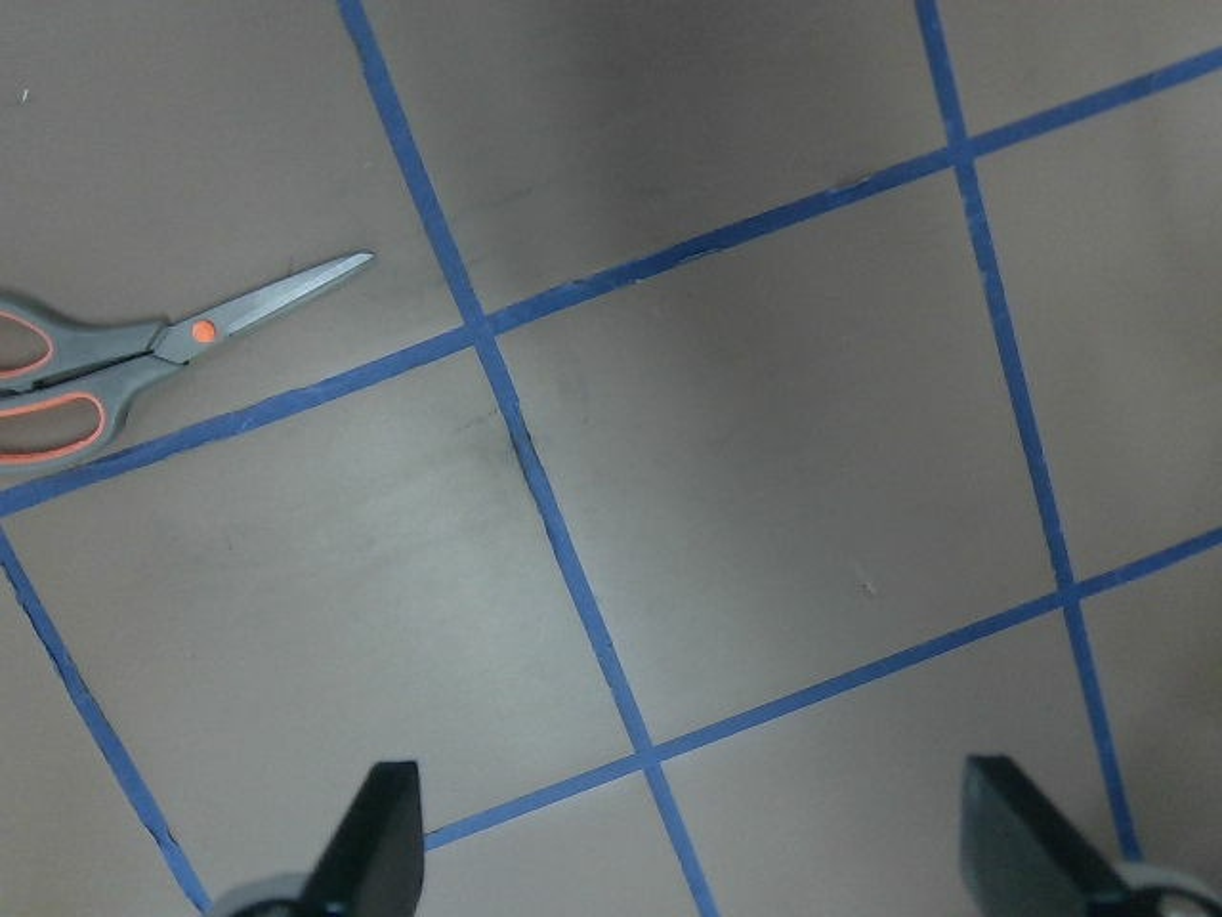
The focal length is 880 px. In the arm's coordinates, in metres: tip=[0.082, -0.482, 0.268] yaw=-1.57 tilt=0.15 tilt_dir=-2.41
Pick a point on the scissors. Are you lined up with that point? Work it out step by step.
Scissors: at (90, 367)
Spot straight below the gripper: (584, 459)
Offset right in the image ≈ -0.219 m
Offset up in the image ≈ 0.051 m
Image right, in the arm's axes = (cos(yaw), sin(yaw)) = (cos(-1.57), sin(-1.57)) = (0.001, -1.000)
Image up, in the arm's axes = (-sin(yaw), cos(yaw)) = (1.000, 0.001)
Move = offset right * image right + offset up * image up = -0.219 * (0.001, -1.000) + 0.051 * (1.000, 0.001) = (0.051, 0.219) m
New position = tip + move = (0.082, -0.482) + (0.051, 0.219) = (0.133, -0.263) m
Distance to move = sqrt(0.051^2 + 0.219^2) = 0.225 m
Lined up (within 0.02 m)? 0.225 >= 0.02, so no
